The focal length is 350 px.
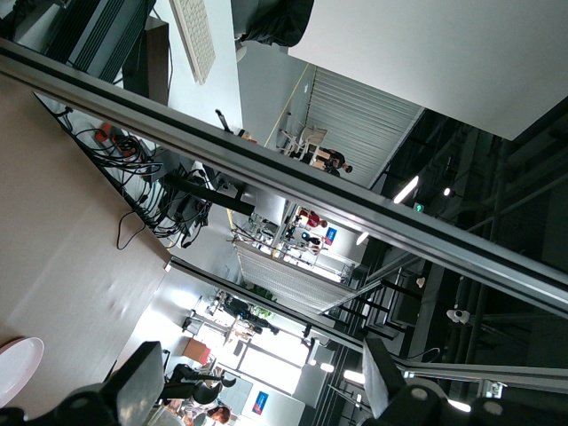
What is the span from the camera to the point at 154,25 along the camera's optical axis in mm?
751

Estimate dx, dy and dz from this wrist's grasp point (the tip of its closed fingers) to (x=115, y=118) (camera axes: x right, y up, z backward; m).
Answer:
(-0.209, 0.188, -0.272)

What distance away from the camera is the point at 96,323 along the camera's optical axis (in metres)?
1.14

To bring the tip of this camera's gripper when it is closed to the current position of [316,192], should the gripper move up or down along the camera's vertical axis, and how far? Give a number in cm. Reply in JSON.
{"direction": "up", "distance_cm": 9.1}

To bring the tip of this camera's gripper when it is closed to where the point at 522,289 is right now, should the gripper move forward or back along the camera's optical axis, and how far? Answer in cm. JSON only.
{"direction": "forward", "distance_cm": 22.9}

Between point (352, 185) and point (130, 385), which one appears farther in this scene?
point (352, 185)

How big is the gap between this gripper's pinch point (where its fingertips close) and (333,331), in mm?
1433

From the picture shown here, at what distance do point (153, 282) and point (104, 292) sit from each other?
397 millimetres

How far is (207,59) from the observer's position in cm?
110.4

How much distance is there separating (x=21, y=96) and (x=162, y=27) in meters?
0.34

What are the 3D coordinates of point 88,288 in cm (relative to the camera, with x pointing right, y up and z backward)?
(-58.8, -21.3, -100.8)

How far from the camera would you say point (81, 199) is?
32.21 inches

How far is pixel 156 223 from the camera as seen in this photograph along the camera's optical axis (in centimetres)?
125.6

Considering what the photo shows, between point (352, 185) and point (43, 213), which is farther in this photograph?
point (43, 213)

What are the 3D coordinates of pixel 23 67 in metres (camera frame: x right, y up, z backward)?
(-0.343, 0.194, -0.443)

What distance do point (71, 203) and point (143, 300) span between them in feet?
2.58

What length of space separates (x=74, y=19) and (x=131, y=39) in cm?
12.7

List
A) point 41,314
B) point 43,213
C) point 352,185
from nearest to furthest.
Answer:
1. point 352,185
2. point 43,213
3. point 41,314

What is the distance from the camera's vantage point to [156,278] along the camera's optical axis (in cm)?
150.5

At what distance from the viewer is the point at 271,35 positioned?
1.82 m

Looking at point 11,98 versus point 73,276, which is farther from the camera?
point 73,276

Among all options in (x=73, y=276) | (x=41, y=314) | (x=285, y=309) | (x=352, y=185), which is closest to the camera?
(x=352, y=185)

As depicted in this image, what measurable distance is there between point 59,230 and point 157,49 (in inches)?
18.71

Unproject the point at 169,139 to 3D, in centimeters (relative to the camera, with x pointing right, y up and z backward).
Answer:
(-14.6, 9.5, -42.6)

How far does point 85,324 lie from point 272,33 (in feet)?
5.27

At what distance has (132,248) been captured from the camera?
1176 millimetres

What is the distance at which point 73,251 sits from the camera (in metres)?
0.87
